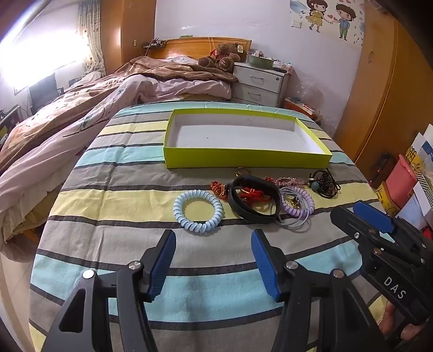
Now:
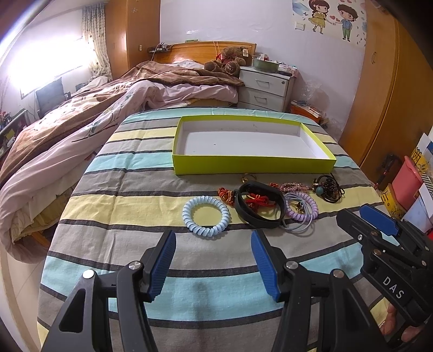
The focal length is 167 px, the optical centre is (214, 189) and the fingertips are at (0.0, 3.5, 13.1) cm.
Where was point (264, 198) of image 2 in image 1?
[259, 192]
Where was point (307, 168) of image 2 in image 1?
[303, 163]
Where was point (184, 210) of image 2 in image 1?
[175, 205]
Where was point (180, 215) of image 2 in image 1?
[170, 210]
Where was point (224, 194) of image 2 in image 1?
[217, 188]
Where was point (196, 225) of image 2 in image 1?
[188, 220]
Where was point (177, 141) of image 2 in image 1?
[168, 134]
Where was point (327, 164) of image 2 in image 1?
[322, 159]
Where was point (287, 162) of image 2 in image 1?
[282, 156]
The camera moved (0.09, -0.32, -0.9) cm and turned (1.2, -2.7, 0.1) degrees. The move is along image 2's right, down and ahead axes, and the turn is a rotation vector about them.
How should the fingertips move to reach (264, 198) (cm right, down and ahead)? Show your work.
Same point in image 1: (259, 192)
Lens distortion: small
Corrected for the turn = (259, 192) rotated by (-1.2, 2.7, -0.1) degrees = (268, 195)
Shift in x = 268 - 264 = 4 px, too small to triangulate
Estimated depth ~ 19.9 cm
Right of the camera ~ 6.2 cm
Down from the camera ~ 1.1 cm
From the fingertips = (right, down, depth) - fingertips = (6.2, 1.1, 19.9) - (0.0, 3.5, 13.1) = (6.2, -2.4, 6.8) cm
Would closing now pinch that exact spot? no
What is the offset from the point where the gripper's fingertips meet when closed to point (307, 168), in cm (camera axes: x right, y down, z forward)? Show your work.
Same point in image 1: (303, 163)
Lens distortion: too large to triangulate
Estimated depth ~ 24.7 cm
Right of the camera ~ 15.6 cm
Down from the camera ~ -3.5 cm
From the fingertips = (right, down, depth) - fingertips = (15.6, -3.5, 24.7) - (0.0, 3.5, 13.1) = (15.6, -7.0, 11.6) cm
Would closing now pinch that exact spot? no
